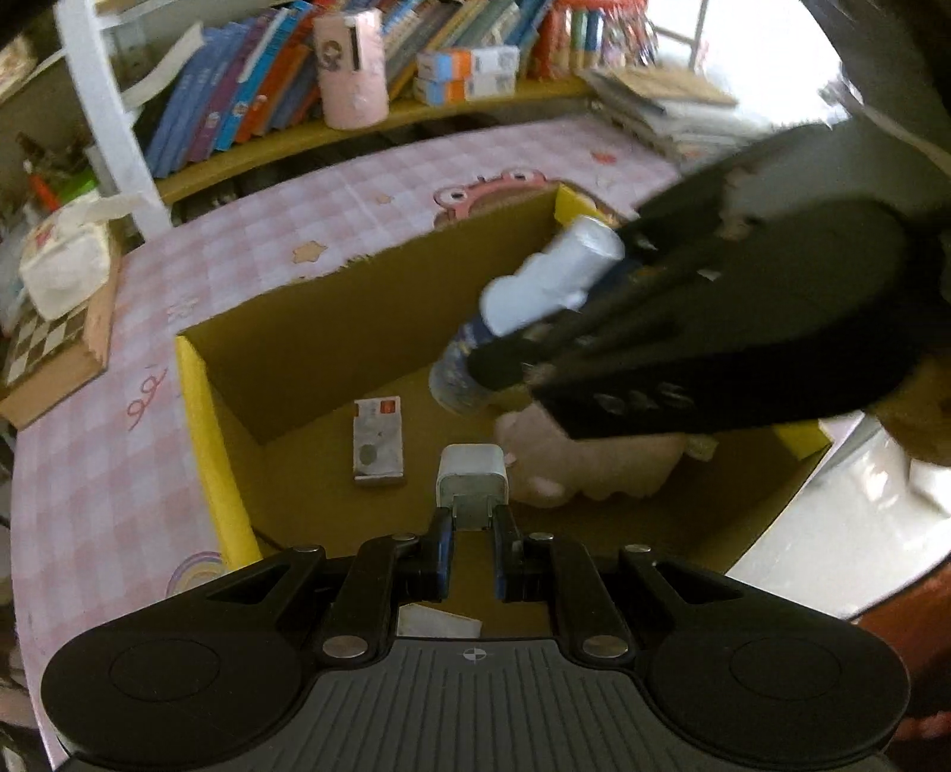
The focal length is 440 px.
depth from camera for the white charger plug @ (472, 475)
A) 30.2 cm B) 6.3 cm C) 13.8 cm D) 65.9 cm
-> C)
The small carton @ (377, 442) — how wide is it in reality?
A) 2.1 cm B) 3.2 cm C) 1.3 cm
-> B)
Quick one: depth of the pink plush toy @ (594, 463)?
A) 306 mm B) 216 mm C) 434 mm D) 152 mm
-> B)
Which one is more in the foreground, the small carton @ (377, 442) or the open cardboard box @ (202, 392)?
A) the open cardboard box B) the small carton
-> A)
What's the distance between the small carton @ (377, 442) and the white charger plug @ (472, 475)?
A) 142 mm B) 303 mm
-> A)
